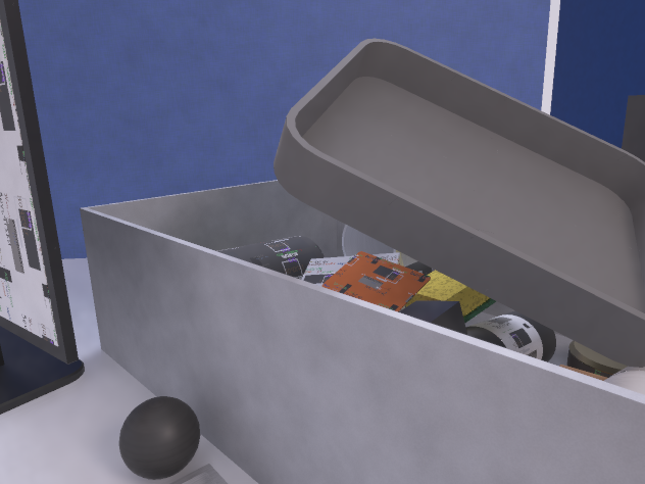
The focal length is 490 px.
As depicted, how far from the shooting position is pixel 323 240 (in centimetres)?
80.1

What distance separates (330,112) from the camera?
43.2 cm

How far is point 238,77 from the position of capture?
898 millimetres

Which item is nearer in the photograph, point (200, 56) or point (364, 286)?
point (364, 286)

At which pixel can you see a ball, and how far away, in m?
[159, 437], 0.347 m

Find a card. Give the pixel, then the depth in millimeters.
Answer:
(377, 281), 422 millimeters

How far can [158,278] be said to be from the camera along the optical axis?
0.421 meters

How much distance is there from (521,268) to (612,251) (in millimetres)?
157

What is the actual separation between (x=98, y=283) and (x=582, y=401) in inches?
19.63

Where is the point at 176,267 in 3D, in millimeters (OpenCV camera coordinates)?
(-117, 20, 392)

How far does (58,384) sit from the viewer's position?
496mm

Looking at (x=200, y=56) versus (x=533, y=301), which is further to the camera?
(x=200, y=56)

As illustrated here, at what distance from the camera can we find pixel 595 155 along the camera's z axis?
0.477m

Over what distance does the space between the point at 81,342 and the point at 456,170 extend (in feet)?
1.588

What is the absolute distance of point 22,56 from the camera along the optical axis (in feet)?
0.963

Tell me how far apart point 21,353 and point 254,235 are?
1.034ft

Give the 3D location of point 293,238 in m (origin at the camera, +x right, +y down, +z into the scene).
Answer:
(-0.034, -0.004, 0.565)

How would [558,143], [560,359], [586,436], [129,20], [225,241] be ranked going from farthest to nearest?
[129,20]
[225,241]
[560,359]
[558,143]
[586,436]

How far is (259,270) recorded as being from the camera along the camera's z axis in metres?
0.309

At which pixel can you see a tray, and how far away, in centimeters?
(483,186), 42.3 centimeters
